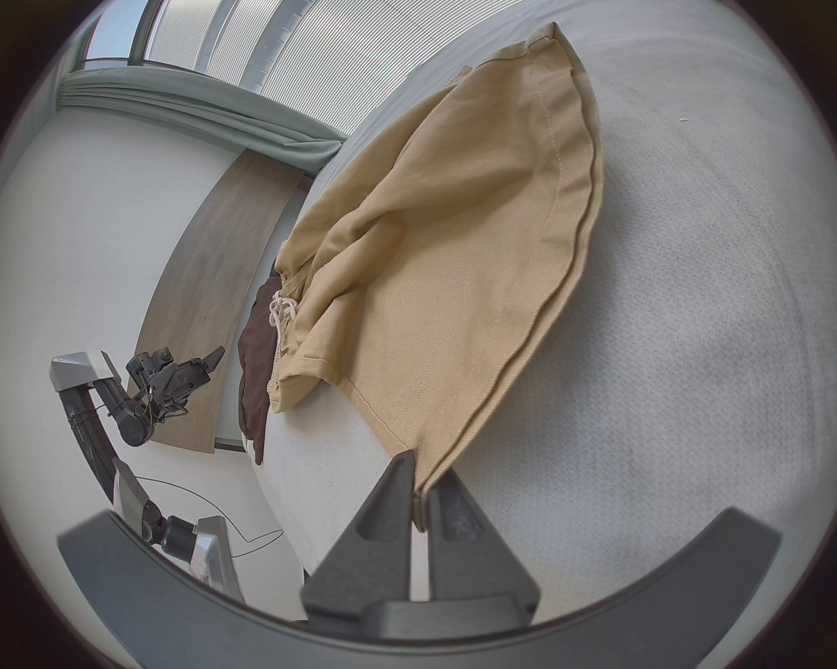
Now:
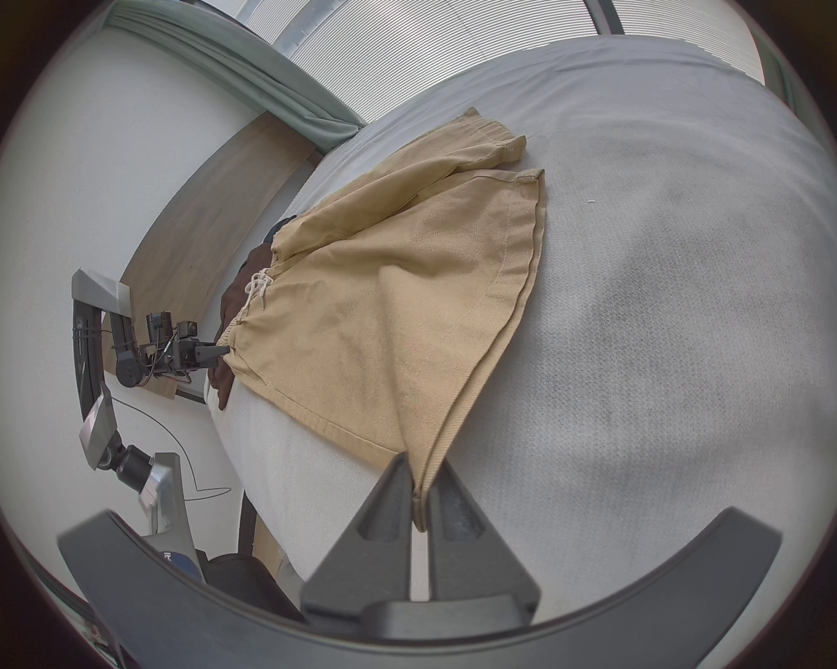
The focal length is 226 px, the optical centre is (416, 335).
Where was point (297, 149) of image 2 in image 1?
[286, 178]
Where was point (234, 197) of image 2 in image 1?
[234, 239]
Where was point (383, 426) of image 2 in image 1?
hidden
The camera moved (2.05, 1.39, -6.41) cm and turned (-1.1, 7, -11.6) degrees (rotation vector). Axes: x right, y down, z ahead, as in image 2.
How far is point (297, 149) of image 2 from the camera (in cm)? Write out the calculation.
In image 1: (286, 178)
Lens distortion: too large to triangulate
Depth ≈ 96.8 cm
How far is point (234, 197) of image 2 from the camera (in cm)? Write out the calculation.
In image 1: (234, 239)
Lens distortion: too large to triangulate
Depth ≈ 76.3 cm
